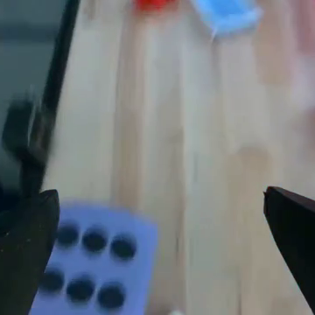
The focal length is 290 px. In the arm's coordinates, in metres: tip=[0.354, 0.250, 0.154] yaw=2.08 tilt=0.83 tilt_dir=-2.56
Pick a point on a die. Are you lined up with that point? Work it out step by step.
Die: pixel (95, 263)
Where the gripper would land if lowered straight down: (168, 258)
Offset right in the image ≈ -0.047 m
Offset up in the image ≈ -0.010 m
Image right, in the arm's axes = (cos(yaw), sin(yaw)) = (cos(2.08), sin(2.08)) = (-0.487, 0.873)
Image up, in the arm's axes = (-sin(yaw), cos(yaw)) = (-0.873, -0.487)
Move = offset right × image right + offset up × image up = -0.047 × (-0.487, 0.873) + (-0.010) × (-0.873, -0.487) = (0.032, -0.036) m
New position = tip + move = (0.354, 0.250) + (0.032, -0.036) = (0.386, 0.214) m
Distance to move = √(0.032² + (-0.036)²) = 0.048 m
Lined up (within 0.02 m)? 0.048 ≥ 0.02, so no
